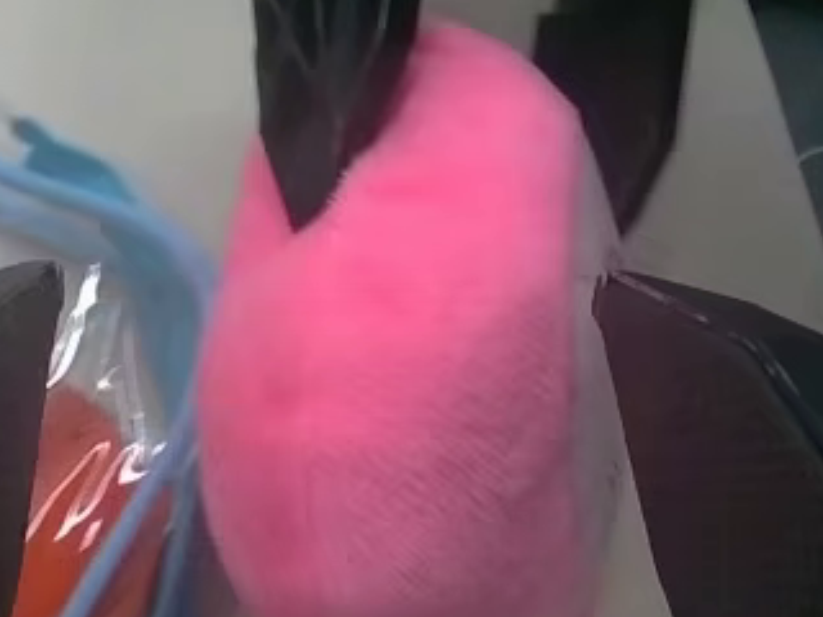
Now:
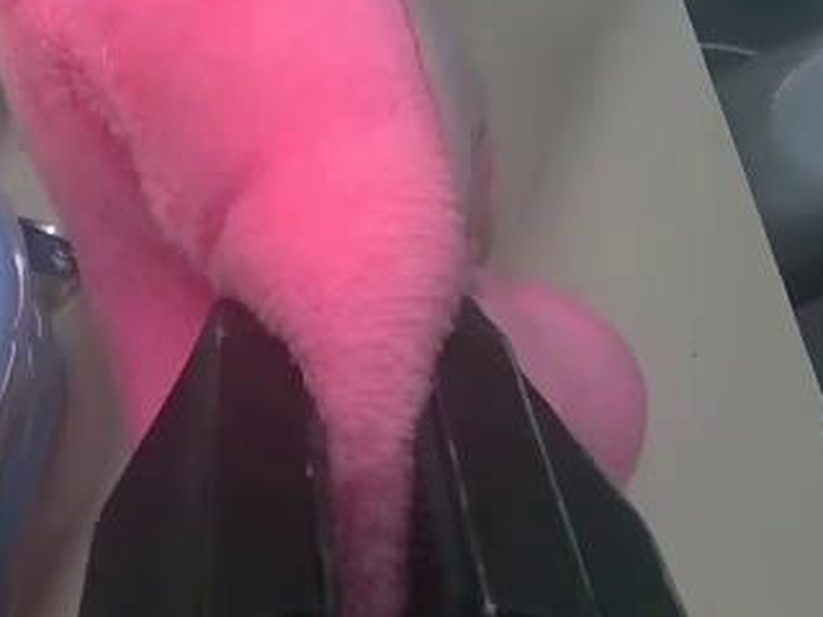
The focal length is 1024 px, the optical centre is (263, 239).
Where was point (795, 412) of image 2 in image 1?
out of view
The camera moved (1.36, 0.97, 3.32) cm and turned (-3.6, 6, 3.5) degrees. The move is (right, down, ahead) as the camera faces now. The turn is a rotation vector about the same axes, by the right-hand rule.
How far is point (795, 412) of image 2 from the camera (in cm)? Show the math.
Match in image 1: out of view, so can't triangulate
Depth by eye ≈ 18.2 cm
